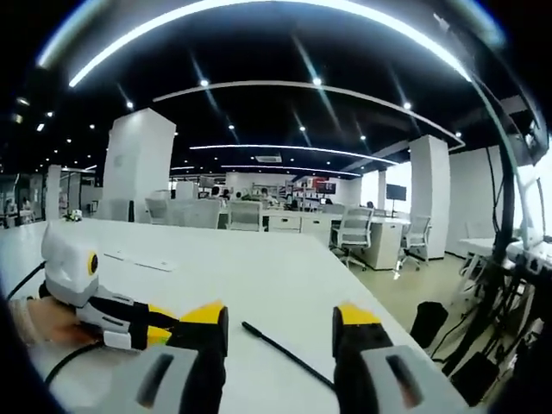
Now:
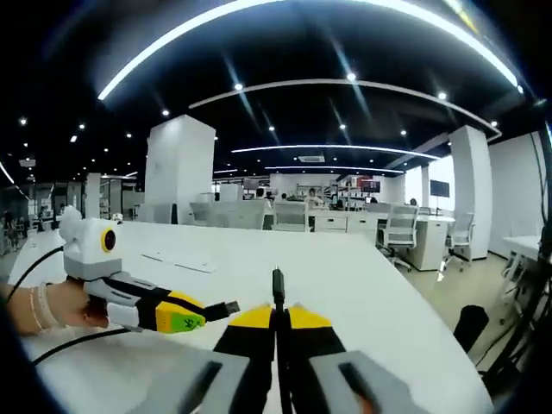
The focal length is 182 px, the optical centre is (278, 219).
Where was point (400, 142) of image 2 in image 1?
[359, 147]
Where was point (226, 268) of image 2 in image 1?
[183, 266]
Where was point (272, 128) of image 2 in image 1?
[231, 127]
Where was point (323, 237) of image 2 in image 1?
[279, 237]
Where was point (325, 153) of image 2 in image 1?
[282, 153]
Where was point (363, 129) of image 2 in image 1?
[323, 132]
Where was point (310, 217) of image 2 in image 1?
[265, 217]
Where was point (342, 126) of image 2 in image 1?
[302, 128]
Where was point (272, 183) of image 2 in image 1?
[227, 181]
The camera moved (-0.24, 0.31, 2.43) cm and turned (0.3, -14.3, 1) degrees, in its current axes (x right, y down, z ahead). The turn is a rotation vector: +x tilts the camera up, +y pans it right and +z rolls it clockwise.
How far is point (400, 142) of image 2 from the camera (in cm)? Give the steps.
Same point in image 1: (359, 147)
Lens distortion: too large to triangulate
Depth by eye ≈ 405.6 cm
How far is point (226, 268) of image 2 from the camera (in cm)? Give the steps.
Same point in image 1: (183, 266)
Lens distortion: too large to triangulate
Depth by eye ≈ 43.3 cm
